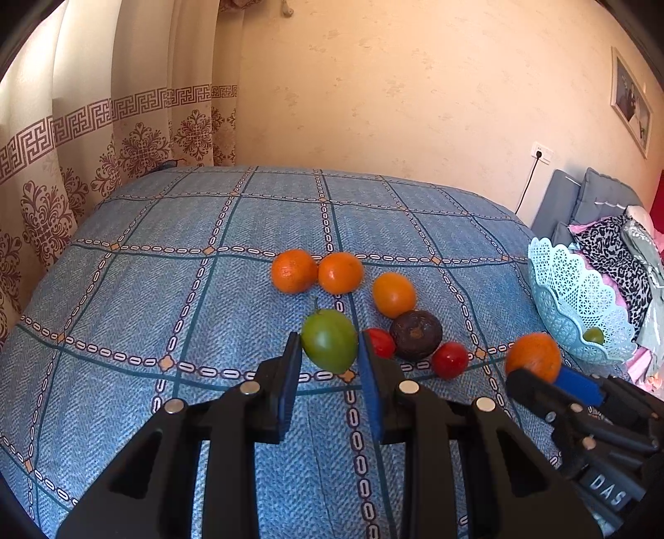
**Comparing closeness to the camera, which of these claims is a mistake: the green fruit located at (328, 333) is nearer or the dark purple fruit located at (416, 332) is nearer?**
the dark purple fruit is nearer

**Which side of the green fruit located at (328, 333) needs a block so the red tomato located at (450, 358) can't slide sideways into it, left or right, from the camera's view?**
right

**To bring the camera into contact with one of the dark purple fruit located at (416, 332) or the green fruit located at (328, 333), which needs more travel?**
the dark purple fruit

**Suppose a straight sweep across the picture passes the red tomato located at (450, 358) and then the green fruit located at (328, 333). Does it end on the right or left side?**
left

